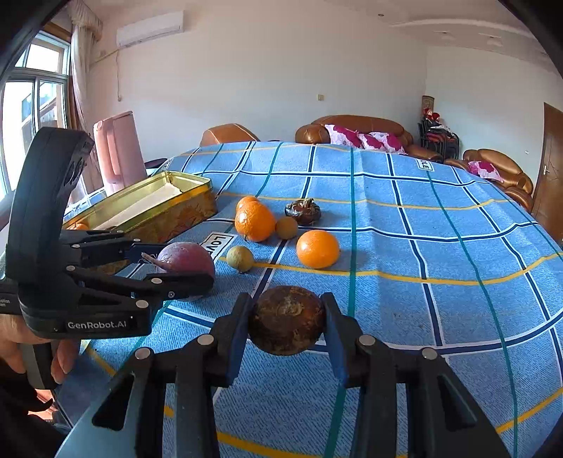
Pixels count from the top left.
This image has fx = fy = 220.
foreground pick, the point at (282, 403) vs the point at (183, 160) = the point at (282, 403)
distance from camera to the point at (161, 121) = 74.1 in
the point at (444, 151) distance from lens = 102.0 in
